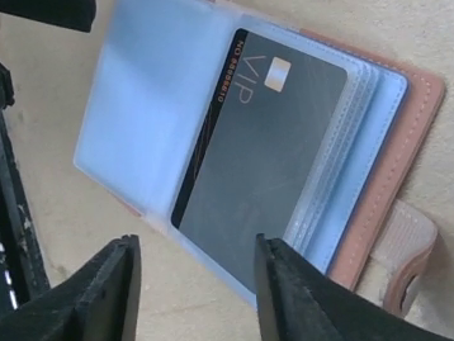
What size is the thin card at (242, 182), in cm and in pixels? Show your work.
Real size ≈ 8.4 cm
Edges: (213, 258), (294, 50)
Apparent size = sqrt((294 - 213)^2 + (258 - 50)^2) = 223 px
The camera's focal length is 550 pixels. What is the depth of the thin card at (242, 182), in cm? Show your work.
Depth = focal length * real size / apparent size = 550 * 8.4 / 223 = 20.7 cm
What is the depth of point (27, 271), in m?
0.33
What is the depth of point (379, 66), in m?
0.18
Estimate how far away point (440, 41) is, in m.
0.17
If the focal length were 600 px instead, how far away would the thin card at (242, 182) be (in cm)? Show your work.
Depth = focal length * real size / apparent size = 600 * 8.4 / 223 = 22.6 cm
